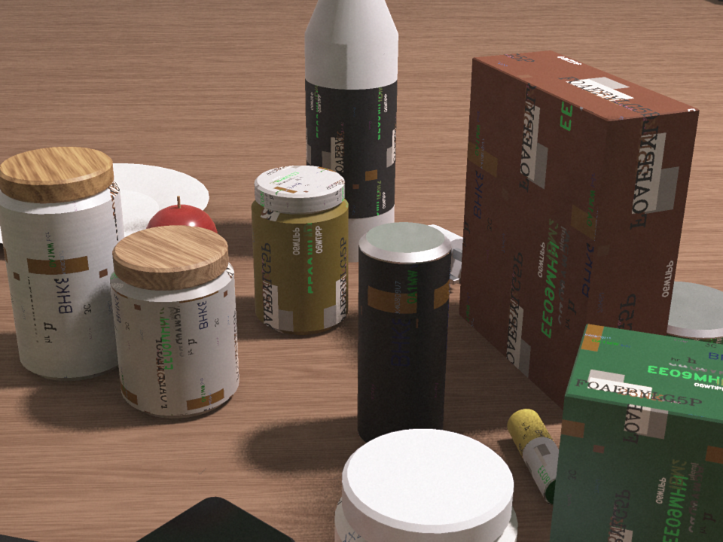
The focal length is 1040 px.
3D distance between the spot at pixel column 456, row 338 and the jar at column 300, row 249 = 134mm
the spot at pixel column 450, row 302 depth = 818mm
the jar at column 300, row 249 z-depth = 732mm
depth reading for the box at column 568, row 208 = 632mm
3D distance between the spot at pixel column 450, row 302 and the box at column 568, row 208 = 204mm
